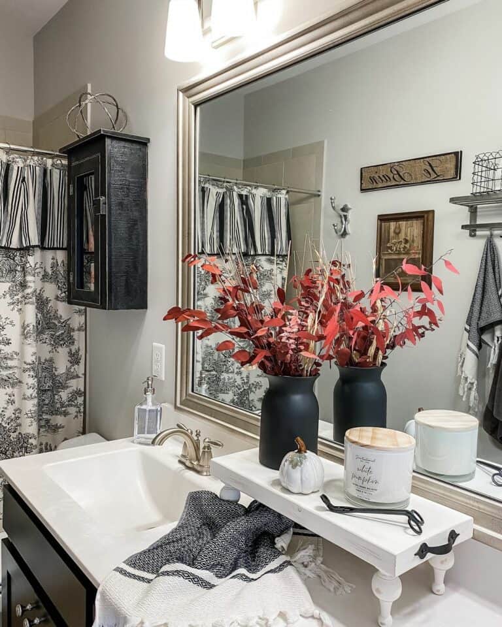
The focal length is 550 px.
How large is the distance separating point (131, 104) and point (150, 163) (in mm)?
270

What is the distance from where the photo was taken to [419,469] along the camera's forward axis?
3.32 feet

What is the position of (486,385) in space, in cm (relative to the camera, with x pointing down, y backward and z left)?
(13, -95, -41)

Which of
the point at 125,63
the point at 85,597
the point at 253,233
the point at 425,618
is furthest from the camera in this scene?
the point at 125,63

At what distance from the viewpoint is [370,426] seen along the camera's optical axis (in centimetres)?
106

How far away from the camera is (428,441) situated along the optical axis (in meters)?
0.98

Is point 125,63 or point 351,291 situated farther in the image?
point 125,63

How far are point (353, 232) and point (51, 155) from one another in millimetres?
1534

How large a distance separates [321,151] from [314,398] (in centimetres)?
56

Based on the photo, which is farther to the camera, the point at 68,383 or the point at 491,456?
the point at 68,383

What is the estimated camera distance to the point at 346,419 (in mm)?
1109

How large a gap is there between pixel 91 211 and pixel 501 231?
1413mm

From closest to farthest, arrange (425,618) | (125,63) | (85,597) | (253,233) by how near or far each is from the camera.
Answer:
(425,618) → (85,597) → (253,233) → (125,63)

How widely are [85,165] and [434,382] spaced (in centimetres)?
143

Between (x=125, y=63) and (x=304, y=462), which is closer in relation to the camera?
(x=304, y=462)

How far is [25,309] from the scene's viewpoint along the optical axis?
2139mm

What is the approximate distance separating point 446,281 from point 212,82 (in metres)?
0.92

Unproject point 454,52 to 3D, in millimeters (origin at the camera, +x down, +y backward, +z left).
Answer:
(-464, -972, -362)

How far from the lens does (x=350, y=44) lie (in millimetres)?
1157

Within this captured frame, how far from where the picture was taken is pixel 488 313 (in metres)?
0.95

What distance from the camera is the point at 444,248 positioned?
1009mm

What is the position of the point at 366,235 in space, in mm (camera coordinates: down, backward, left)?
(-162, -1138, -240)

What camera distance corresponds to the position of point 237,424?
4.88 feet
